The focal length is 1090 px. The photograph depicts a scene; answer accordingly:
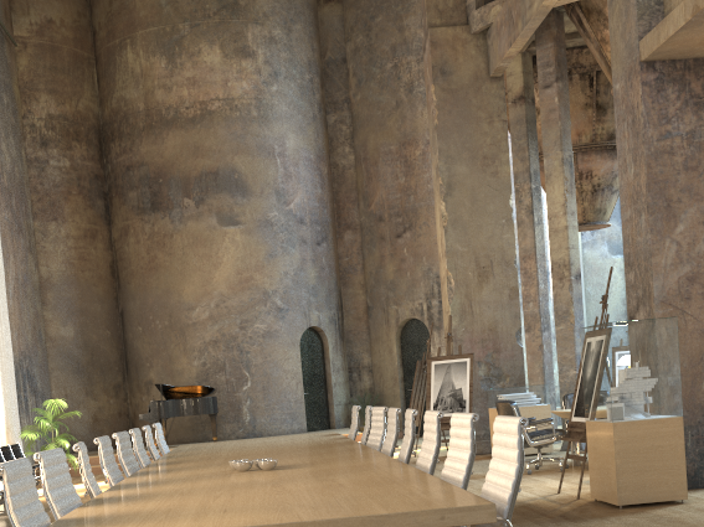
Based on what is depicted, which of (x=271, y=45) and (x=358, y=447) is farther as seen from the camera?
(x=271, y=45)

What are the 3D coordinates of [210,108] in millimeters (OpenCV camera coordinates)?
(-2941, -3141, 23563)

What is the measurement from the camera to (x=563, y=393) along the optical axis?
638 inches

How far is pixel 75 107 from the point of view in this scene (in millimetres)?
24364

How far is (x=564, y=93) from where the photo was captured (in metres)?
16.6

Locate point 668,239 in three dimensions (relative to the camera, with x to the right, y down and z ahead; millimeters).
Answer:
(2846, -191, 10137)

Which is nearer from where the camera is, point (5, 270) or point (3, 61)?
point (5, 270)

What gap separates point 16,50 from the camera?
2362cm

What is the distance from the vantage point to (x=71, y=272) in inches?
926

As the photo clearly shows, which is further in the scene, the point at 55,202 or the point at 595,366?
the point at 595,366

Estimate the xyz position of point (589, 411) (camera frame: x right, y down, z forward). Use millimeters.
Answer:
(10571, 6531, 48592)

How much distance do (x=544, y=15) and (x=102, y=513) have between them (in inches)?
463

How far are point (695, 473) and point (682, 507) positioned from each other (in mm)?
1328

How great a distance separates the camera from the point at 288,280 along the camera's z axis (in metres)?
23.6

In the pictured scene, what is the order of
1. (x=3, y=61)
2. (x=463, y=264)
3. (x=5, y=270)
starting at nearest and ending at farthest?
(x=463, y=264) < (x=5, y=270) < (x=3, y=61)

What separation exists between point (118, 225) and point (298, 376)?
17.2ft

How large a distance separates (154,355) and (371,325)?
5.01 m

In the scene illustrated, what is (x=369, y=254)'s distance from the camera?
990 inches

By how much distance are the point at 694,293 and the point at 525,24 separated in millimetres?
6126

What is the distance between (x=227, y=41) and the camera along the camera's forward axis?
23.8 meters

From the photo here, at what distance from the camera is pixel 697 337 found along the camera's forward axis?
33.0 feet

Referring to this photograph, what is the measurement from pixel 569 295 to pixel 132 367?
37.5ft

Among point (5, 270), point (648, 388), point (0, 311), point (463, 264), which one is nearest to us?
point (463, 264)
